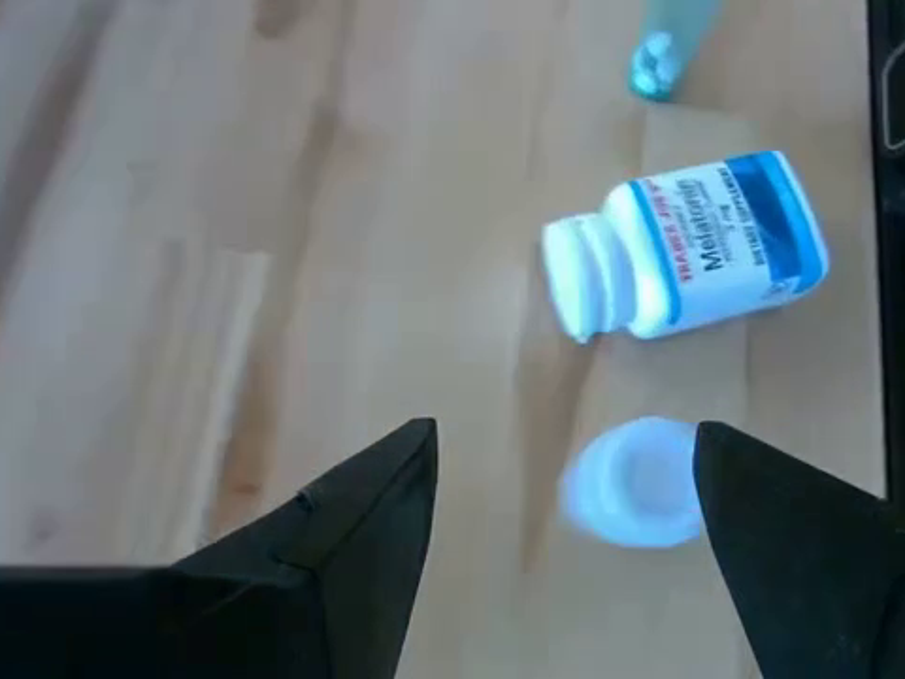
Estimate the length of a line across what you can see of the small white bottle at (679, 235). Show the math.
Physical size ≈ 5.0 cm
Edge pixels: (664, 174), (702, 325)
Size in the image = √((702 − 664)² + (325 − 174)²) = 156 px
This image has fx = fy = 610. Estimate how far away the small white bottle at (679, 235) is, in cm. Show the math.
Distance = focal length × physical size / size in the image = 610 × 5.0 / 156 = 19.6 cm
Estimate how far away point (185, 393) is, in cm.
20.9
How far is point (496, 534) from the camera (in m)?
0.203
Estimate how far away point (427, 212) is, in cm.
23.2
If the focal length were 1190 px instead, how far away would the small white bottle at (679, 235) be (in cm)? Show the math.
Distance = focal length × physical size / size in the image = 1190 × 5.0 / 156 = 38.1 cm
